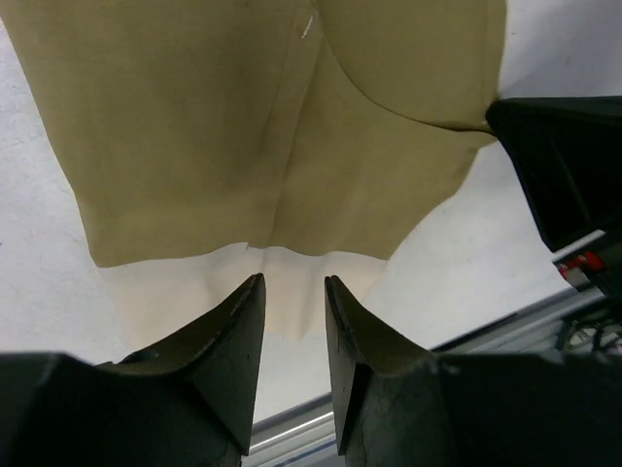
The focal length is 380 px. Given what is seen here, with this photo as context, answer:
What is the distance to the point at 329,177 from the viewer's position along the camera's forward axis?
0.196m

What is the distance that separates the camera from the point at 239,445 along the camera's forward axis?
0.299 feet

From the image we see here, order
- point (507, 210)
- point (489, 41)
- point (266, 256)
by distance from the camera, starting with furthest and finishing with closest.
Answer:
1. point (507, 210)
2. point (266, 256)
3. point (489, 41)

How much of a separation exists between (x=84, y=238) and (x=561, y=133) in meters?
0.222

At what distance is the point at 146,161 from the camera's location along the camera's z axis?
16.6 cm

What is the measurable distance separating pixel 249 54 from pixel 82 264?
5.07 inches

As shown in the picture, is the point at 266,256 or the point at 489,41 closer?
the point at 489,41

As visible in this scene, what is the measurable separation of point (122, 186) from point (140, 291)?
65mm

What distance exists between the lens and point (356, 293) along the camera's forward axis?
25.9 cm

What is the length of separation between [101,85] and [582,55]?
8.98 inches

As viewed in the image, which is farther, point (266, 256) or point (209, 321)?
point (266, 256)

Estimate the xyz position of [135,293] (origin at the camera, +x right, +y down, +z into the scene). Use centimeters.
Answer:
(-9.5, 3.0, 20.8)

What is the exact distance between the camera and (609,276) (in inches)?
5.77

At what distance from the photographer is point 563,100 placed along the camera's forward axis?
17.4 cm

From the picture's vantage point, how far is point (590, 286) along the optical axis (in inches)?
6.05

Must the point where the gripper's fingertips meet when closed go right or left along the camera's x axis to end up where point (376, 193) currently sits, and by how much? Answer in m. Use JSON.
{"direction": "right", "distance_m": 0.042}

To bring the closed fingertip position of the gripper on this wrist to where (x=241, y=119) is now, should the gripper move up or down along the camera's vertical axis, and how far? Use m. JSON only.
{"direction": "up", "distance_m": 0.069}

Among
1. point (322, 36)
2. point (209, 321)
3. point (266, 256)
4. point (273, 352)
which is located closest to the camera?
point (209, 321)

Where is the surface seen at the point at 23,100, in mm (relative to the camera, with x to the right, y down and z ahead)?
(-105, -51, 140)

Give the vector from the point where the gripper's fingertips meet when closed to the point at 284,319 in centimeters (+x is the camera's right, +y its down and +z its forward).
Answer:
(-1.2, 3.7, 10.6)

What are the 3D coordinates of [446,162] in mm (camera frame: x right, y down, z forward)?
(76, -41, 210)

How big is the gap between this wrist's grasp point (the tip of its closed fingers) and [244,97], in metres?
0.080

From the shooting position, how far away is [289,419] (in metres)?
0.341

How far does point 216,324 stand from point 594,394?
7.9 cm

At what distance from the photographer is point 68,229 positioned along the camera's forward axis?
175mm

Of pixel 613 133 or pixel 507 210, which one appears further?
pixel 507 210

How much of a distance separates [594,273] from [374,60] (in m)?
0.127
